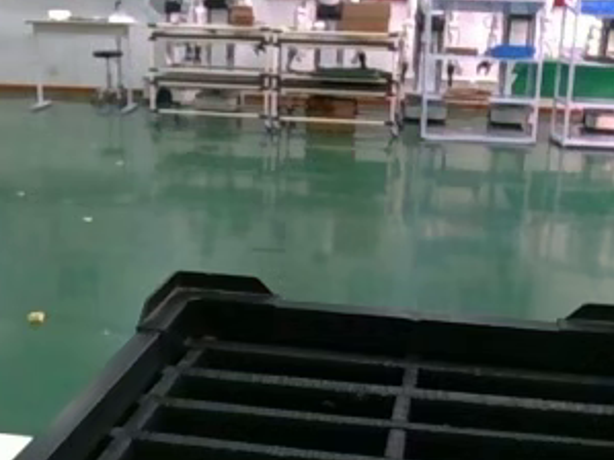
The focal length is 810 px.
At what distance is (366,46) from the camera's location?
6041 mm

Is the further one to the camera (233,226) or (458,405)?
(233,226)

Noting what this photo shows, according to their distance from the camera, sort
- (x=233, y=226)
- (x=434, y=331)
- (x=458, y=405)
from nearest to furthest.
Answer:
(x=458, y=405) < (x=434, y=331) < (x=233, y=226)

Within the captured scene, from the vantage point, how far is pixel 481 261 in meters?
3.394

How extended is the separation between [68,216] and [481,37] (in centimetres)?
351.9

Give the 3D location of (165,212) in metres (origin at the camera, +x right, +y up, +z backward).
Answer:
(-0.694, 0.081, -3.992)

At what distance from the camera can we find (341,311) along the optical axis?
52.9 centimetres

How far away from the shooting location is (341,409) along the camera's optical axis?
468 mm

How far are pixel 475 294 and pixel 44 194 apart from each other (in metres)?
2.431

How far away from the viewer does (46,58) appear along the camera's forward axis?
679.1cm

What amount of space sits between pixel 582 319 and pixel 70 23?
6.613 metres

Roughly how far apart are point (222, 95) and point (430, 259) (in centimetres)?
355.8

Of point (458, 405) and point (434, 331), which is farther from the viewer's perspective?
point (434, 331)

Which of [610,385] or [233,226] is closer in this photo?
[610,385]

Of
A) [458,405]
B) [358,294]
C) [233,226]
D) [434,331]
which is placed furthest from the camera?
[233,226]

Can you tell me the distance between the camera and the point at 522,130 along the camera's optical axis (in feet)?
20.213

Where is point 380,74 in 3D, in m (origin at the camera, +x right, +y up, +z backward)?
(0.553, 1.146, -6.056)

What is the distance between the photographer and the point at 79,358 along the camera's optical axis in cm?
249.4

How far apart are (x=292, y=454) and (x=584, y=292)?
2.886 metres

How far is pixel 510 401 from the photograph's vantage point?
0.461 metres

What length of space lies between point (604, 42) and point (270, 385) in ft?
19.631

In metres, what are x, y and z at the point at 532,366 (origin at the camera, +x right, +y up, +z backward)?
(0.145, -0.088, -0.510)

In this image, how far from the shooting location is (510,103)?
6.046 meters
